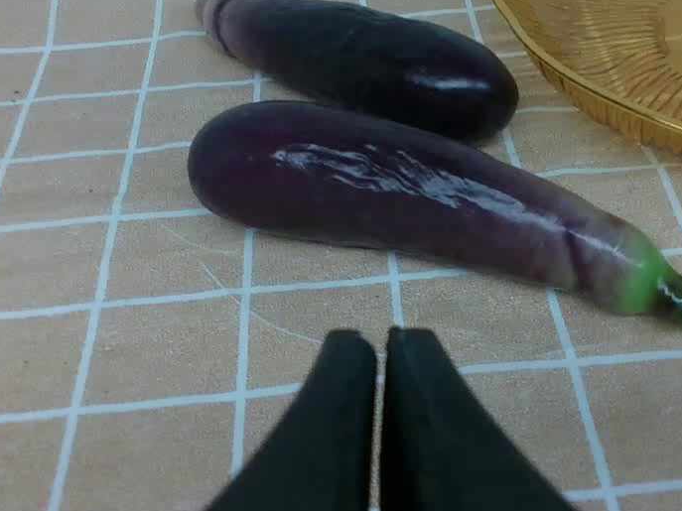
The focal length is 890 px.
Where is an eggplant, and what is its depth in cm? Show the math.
Location: (313, 172)
Endpoints: (192, 144), (661, 253)
Size in the image = √((661 - 192)² + (253 - 144)²) = 481 px
Actual size ≈ 15.1 cm
Distance = focal length · actual size / size in the image = 890 · 15.1 / 481 = 27.9 cm
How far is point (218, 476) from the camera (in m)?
0.24
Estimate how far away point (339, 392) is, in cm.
9.6
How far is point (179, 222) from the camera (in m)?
0.32
